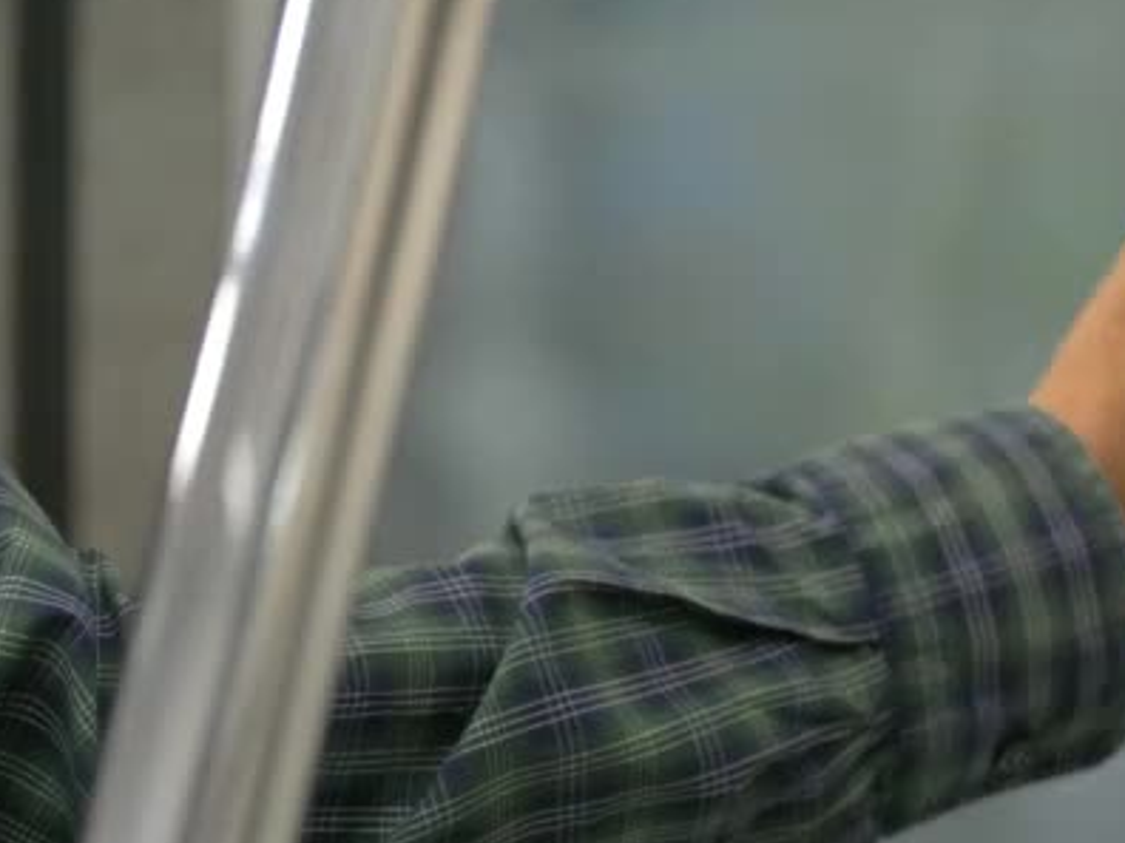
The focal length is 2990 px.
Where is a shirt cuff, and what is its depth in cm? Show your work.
Position in the image: (990, 603)
Endpoints: (955, 421), (1026, 781)
Span in the image = √((1026 − 955)² + (781 − 421)²) = 367 px
Real span ≈ 8.0 cm
Distance from the camera = focal length × real span ÷ span in the image = 2990 × 8.0 ÷ 367 = 65.2 cm
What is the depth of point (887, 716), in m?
0.642
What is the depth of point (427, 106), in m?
0.430
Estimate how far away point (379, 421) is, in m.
0.417
